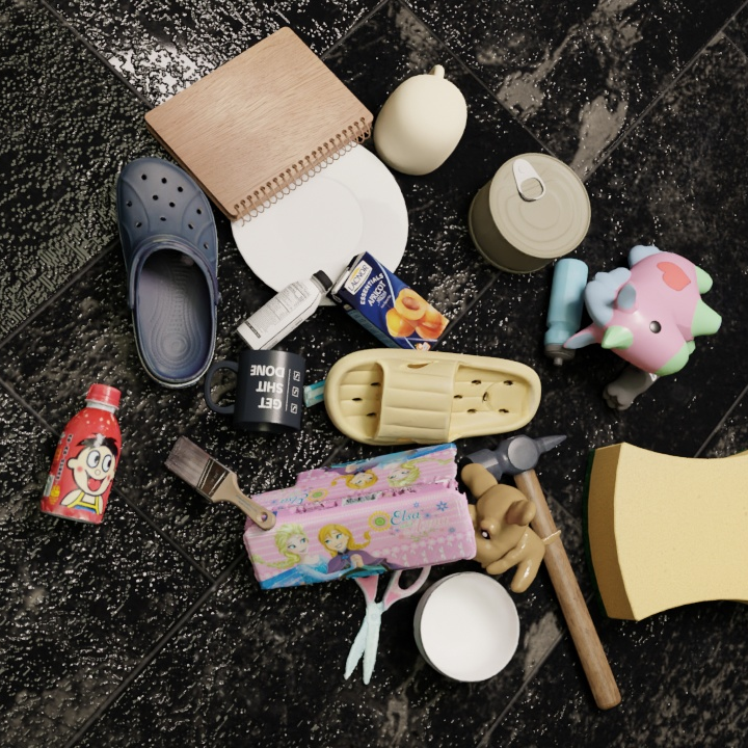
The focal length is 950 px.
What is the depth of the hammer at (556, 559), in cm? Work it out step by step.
Edge pixels: (481, 449), (616, 706)
Actual size across the line of sight ≈ 33.1 cm
Apparent size = √((616 - 481)² + (706 - 449)²) = 290 px
Distance from the camera = focal length × actual size / apparent size = 950 × 33.1 / 290 = 108.4 cm
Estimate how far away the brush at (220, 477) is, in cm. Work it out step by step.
Edge pixels: (171, 449), (274, 526)
Actual size across the line of sight ≈ 13.2 cm
Apparent size = √((274 - 171)² + (526 - 449)²) = 129 px
Distance from the camera = focal length × actual size / apparent size = 950 × 13.2 / 129 = 97.2 cm
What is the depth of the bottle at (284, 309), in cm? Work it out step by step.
Edge pixels: (246, 343), (328, 277)
Actual size across the line of sight ≈ 11.5 cm
Apparent size = √((328 - 246)² + (343 - 277)²) = 105 px
Distance from the camera = focal length × actual size / apparent size = 950 × 11.5 / 105 = 104.0 cm
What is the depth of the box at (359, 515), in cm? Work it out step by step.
Edge pixels: (244, 543), (468, 502)
Actual size across the line of sight ≈ 23.9 cm
Apparent size = √((468 - 244)² + (543 - 502)²) = 228 px
Distance from the camera = focal length × actual size / apparent size = 950 × 23.9 / 228 = 99.6 cm
